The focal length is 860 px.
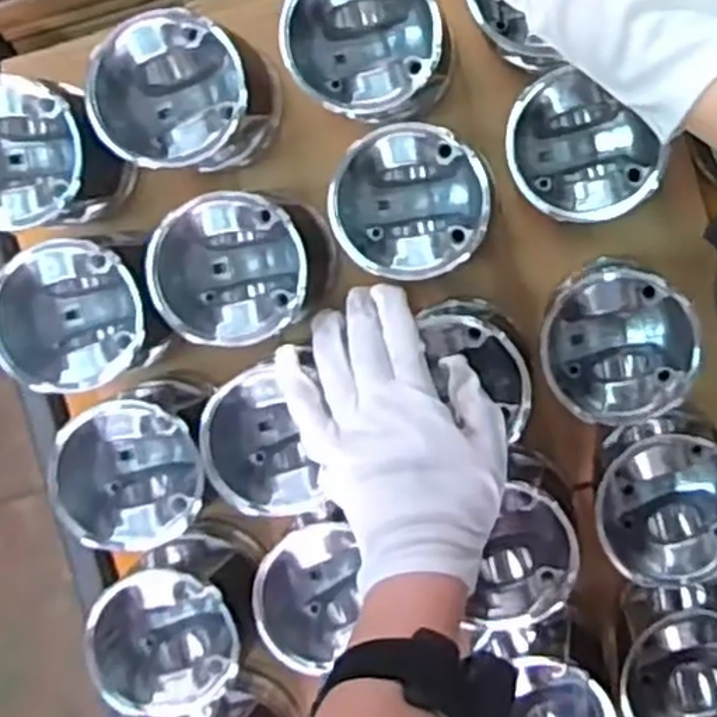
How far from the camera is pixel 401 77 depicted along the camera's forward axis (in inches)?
19.78

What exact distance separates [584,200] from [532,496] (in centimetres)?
18.3

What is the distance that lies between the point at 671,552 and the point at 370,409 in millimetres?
201

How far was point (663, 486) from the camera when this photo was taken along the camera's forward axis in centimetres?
55.2

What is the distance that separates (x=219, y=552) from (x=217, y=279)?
0.18 metres

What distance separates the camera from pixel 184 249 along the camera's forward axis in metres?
0.57

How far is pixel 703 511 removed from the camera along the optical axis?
526mm

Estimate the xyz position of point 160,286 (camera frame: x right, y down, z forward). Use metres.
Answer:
(-0.114, -0.048, 0.552)

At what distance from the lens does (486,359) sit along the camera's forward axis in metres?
0.55

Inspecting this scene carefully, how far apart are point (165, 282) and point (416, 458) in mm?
193

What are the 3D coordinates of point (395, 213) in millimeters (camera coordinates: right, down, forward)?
(27, -97, 561)

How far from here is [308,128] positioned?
1.990 ft

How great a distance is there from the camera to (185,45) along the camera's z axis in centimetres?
52.8

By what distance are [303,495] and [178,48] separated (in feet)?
0.93

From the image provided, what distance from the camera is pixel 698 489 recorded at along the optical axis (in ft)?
1.80

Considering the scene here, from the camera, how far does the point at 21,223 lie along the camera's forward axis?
22.35 inches

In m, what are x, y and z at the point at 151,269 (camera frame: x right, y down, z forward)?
(-0.116, -0.057, 0.540)

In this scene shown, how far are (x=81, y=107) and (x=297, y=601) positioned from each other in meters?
0.33
